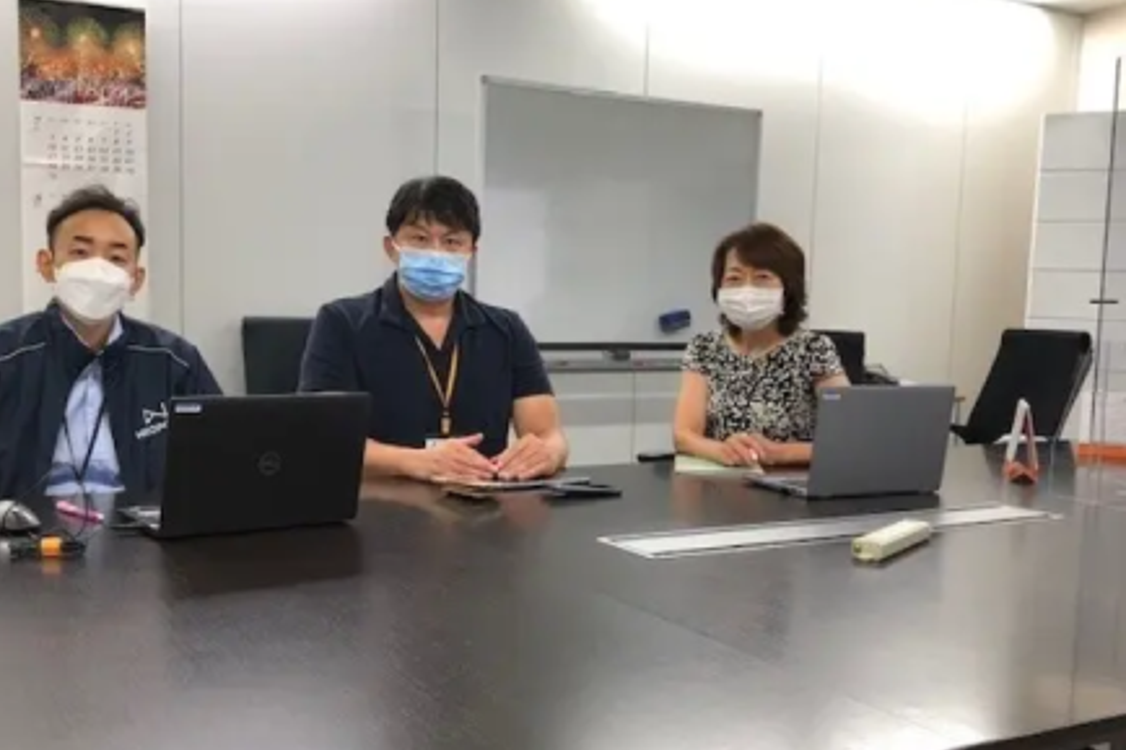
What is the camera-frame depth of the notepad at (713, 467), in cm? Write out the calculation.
Edge pixels: (673, 462), (764, 473)
Real size parallel to the image plane ≈ 19.9 cm
Size in pixels = √((764 - 673)² + (473 - 462)²) = 92 px
Focal length ≈ 1120 px
Distance = focal length · real size / size in pixels = 1120 · 19.9 / 92 = 242.3 cm
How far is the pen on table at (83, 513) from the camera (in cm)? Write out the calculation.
Edge pixels: (55, 504), (105, 520)
Real size parallel to the image plane ≈ 8.2 cm
Size in pixels = √((105 - 55)² + (520 - 504)²) = 52 px
Distance = focal length · real size / size in pixels = 1120 · 8.2 / 52 = 176.6 cm
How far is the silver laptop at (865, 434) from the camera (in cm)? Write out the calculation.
Edge pixels: (752, 481), (941, 480)
Real size parallel to the image plane ≈ 36.0 cm
Size in pixels = √((941 - 752)² + (481 - 480)²) = 189 px
Distance = focal length · real size / size in pixels = 1120 · 36.0 / 189 = 213.3 cm
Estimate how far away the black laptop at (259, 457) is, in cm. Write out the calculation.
Edge pixels: (120, 510), (358, 503)
Real size parallel to the image plane ≈ 34.4 cm
Size in pixels = √((358 - 120)² + (510 - 503)²) = 238 px
Distance = focal length · real size / size in pixels = 1120 · 34.4 / 238 = 161.9 cm
